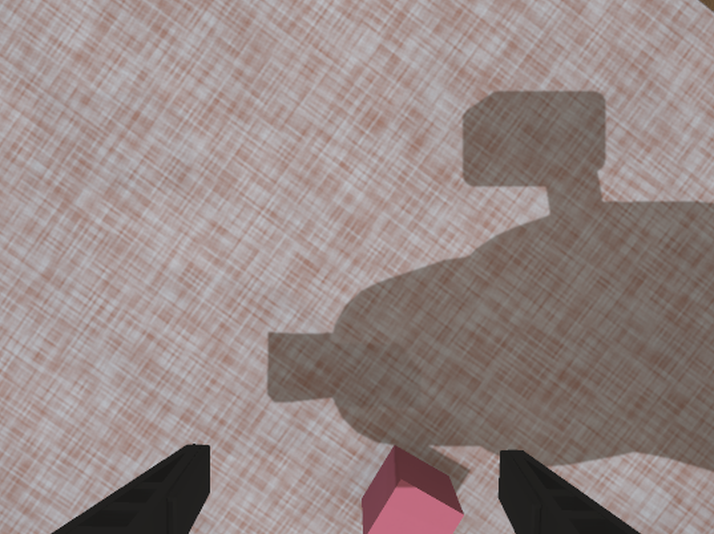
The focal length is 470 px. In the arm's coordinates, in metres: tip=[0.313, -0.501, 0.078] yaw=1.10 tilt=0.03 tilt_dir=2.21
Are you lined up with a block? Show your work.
Block: pixel (410, 510)
Going straight down, the gripper lands at: (353, 400)
Offset right in the picture ≈ 0.016 m
Offset up in the picture ≈ -0.023 m
Picture right, in the arm's axes = (cos(yaw), sin(yaw)) = (cos(1.10), sin(1.10)) = (0.454, 0.891)
Picture up, in the arm's axes = (-sin(yaw), cos(yaw)) = (-0.891, 0.454)
Move = offset right * picture right + offset up * picture up = 0.016 * (0.454, 0.891) + (-0.023) * (-0.891, 0.454) = (0.028, 0.004) m
Target = tip + move = (0.313, -0.501) + (0.028, 0.004) = (0.341, -0.497) m
Length of the move = sqrt(0.028^2 + 0.004^2) = 0.028 m
Lined up (within 0.02 m)? 0.028 >= 0.02, so no
